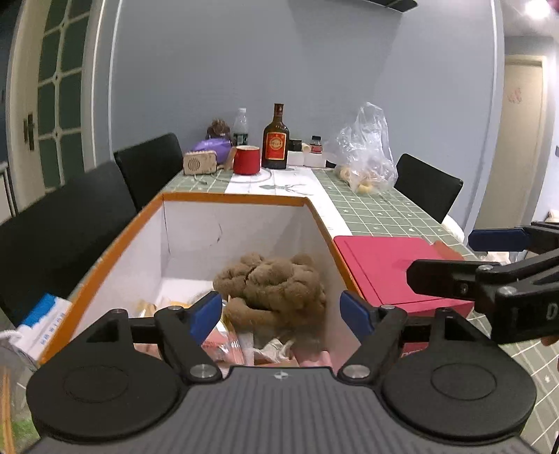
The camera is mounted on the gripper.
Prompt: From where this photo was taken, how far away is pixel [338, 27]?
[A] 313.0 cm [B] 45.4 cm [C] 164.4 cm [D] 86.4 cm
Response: D

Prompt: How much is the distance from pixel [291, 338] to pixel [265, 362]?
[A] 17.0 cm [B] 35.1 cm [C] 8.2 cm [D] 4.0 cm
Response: D

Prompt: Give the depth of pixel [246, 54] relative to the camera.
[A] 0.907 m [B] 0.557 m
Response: A

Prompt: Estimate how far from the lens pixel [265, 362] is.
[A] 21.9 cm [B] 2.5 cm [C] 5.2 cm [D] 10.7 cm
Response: A

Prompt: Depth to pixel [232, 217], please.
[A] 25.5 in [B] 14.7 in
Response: B

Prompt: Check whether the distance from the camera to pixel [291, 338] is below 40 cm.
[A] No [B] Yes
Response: B

